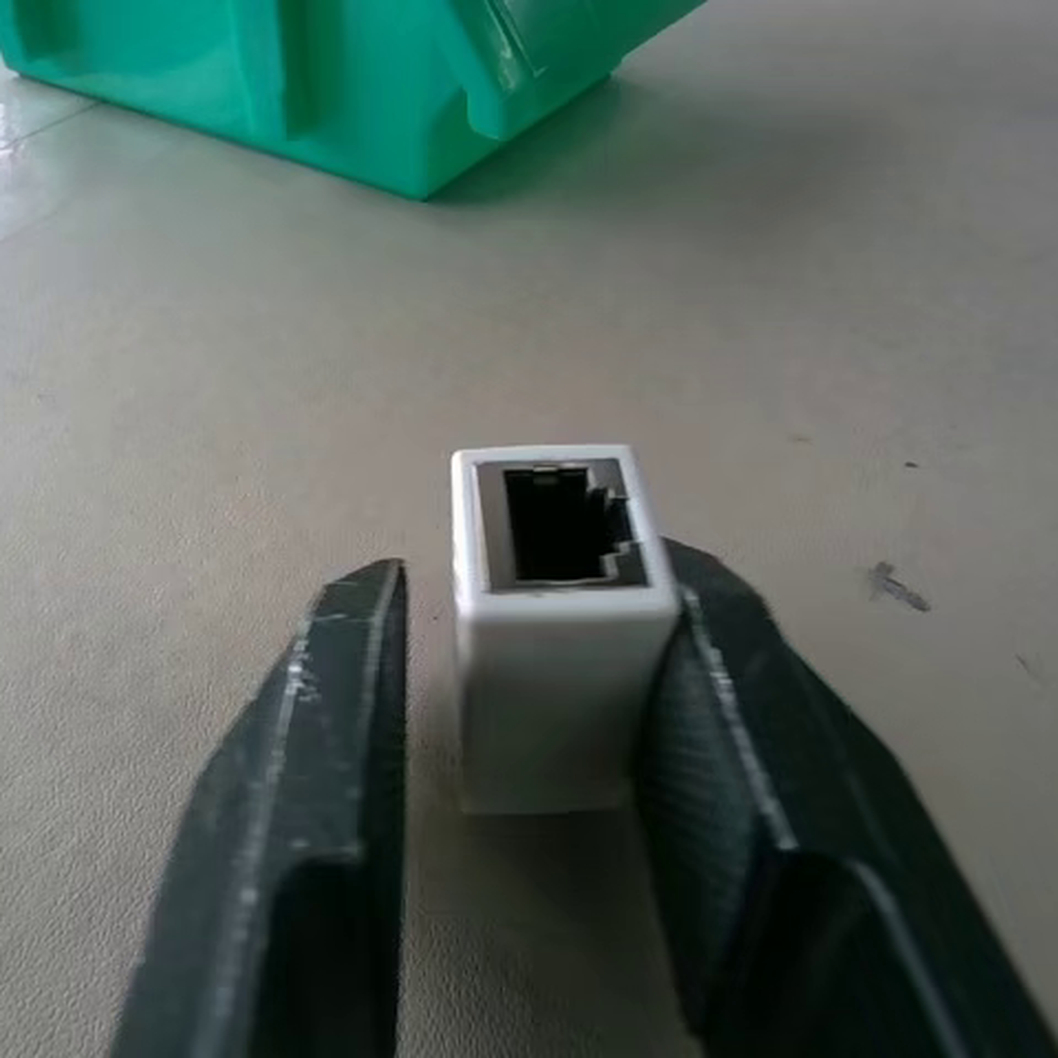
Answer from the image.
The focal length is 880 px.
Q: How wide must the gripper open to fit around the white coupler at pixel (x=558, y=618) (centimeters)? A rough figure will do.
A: 2 cm
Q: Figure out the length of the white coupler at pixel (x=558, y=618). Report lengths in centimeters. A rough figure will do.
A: 4 cm
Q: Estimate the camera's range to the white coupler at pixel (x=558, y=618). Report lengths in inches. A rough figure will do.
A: 3 in
